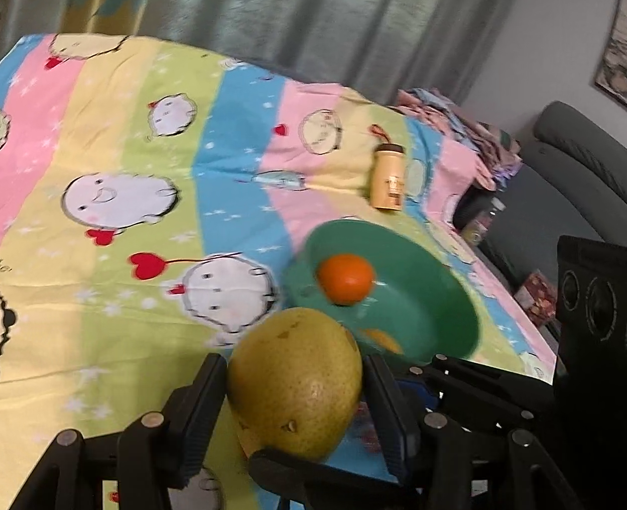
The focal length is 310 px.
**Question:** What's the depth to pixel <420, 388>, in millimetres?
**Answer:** 128 mm.

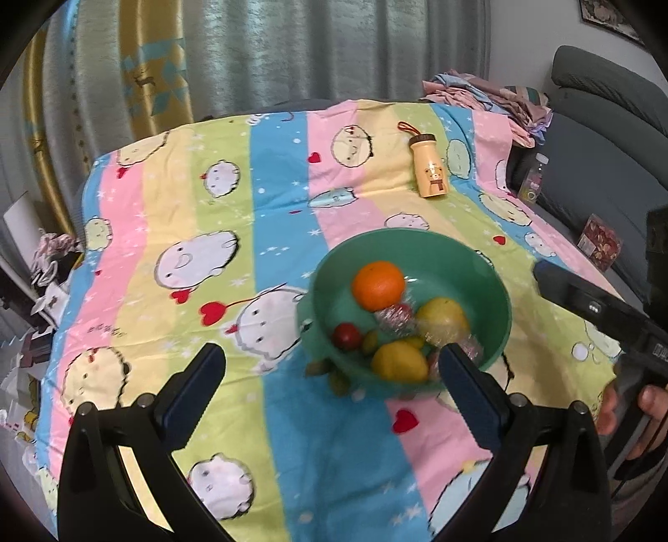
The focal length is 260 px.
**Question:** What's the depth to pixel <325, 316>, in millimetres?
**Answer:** 273 mm.

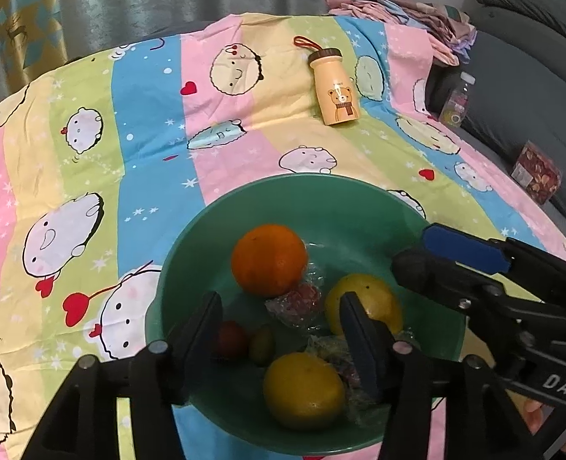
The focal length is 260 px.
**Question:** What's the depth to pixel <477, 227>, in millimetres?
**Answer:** 283 mm.

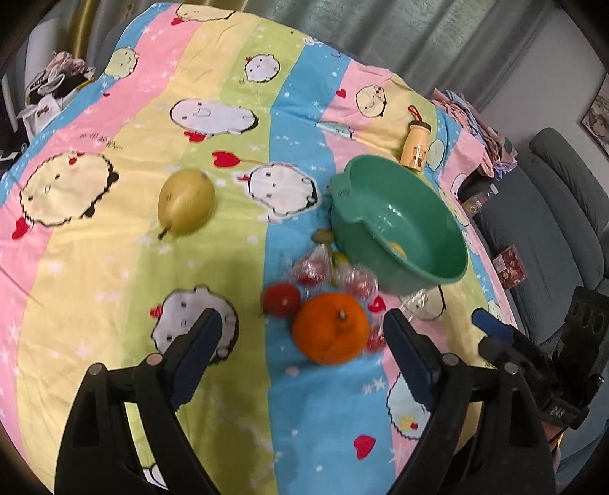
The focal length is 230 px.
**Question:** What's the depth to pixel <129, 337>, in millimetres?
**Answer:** 133 mm.

